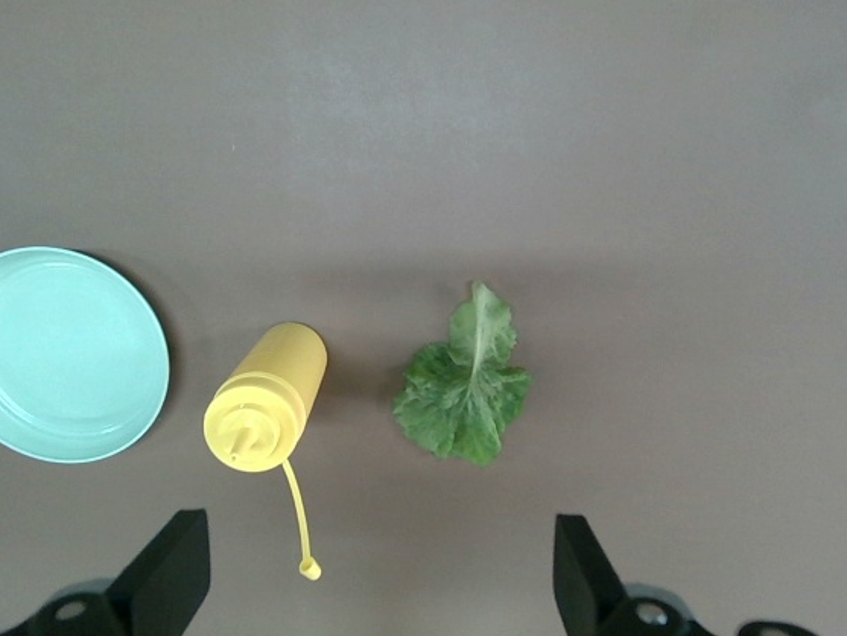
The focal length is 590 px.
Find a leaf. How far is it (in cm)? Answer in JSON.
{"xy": [461, 397], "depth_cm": 53.8}
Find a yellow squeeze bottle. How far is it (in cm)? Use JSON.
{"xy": [256, 417], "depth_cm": 37.6}
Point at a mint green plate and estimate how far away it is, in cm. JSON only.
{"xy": [52, 347], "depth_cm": 53.3}
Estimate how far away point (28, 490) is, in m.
0.57
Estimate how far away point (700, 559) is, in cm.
59.9
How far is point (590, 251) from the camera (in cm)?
52.5
